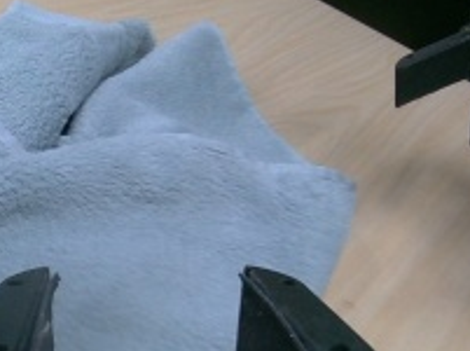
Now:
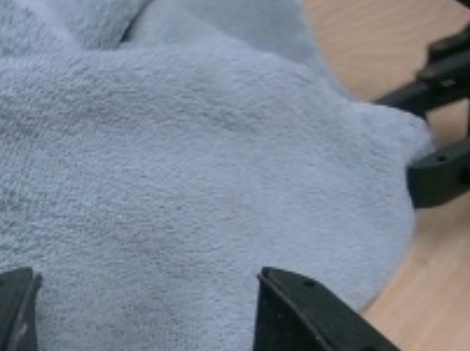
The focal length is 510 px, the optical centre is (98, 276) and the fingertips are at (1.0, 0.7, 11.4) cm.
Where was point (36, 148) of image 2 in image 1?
out of view
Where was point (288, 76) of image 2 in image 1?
[204, 151]
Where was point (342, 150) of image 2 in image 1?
[259, 209]
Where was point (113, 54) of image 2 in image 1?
[41, 156]
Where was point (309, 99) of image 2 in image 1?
[226, 168]
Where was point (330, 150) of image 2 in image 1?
[248, 210]
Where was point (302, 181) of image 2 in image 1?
[221, 239]
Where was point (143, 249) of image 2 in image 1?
[66, 309]
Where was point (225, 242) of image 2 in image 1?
[142, 298]
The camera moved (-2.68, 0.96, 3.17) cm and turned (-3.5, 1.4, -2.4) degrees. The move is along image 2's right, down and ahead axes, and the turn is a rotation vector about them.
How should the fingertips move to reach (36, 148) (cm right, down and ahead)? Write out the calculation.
Match in image 1: out of view, so can't triangulate
Depth ≈ 13.0 cm
Right of the camera = (x − centre x) × depth ÷ focal length = (36 − 98) × 13.0 ÷ 510 = -1.6 cm
Down from the camera = (y − centre y) × depth ÷ focal length = (148 − 276) × 13.0 ÷ 510 = -3.3 cm
From the fingertips = (right, down, depth) − fingertips = (-1.6, -3.3, 13.0) − (1.0, 0.7, 11.4) = (-2.6, -4.0, 1.6) cm
Between the fingers? no
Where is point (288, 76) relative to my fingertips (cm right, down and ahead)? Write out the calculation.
Match in image 1: (204, 151)
Lens distortion: small
Without the rotation = (204, 151) rotated by (3.5, -1.4, 2.4) degrees = (199, 123)
Parallax in x = 199 − 288 = -89 px
Pixels from centre = 199 − 98 = 101 px
Depth = (focal length × move right − pixels from centre × move ahead) ÷ parallax = (510 × (-2.68) − 101 × 3.17) ÷ (-89) = (-1366.8 − 320.17) ÷ (-89) = -1686.97 ÷ (-89) = 19.0 cm
Right of the camera = (x − centre x) × depth ÷ focal length = (288 − 98) × 19.0 ÷ 510 = 7.1 cm
Down from the camera = (y − centre y) × depth ÷ focal length = (76 − 276) × 19.0 ÷ 510 = -7.5 cm
From the fingertips = (right, down, depth) − fingertips = (7.1, -7.5, 19.0) − (1.0, 0.7, 11.4) = (6.1, -8.2, 7.6) cm
Between the fingers? no
